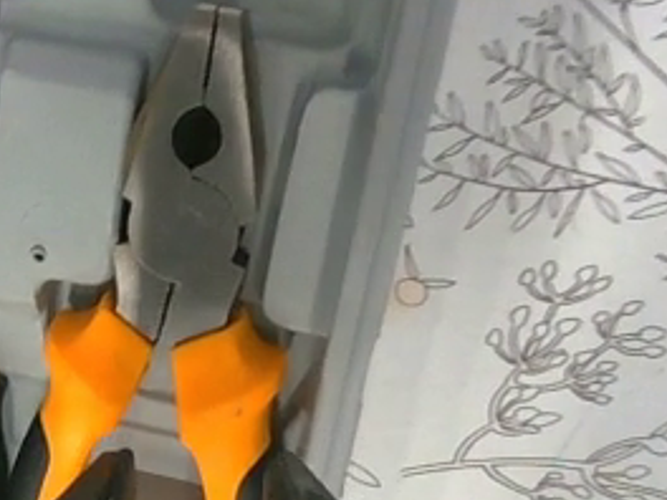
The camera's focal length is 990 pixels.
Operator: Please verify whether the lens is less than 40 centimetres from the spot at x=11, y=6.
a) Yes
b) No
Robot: a)
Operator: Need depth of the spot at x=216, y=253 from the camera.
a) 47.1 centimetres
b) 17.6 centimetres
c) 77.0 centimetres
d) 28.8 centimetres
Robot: b)
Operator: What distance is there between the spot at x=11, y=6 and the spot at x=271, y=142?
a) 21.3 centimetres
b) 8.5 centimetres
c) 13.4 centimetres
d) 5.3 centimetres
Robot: d)
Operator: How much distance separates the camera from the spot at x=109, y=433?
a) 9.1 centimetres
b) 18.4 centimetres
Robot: b)
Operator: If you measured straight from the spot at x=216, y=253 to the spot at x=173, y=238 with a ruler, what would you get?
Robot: 0.8 centimetres
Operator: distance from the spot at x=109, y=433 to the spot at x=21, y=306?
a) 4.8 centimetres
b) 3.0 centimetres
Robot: b)
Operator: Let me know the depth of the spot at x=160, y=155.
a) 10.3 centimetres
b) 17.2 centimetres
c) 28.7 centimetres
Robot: b)
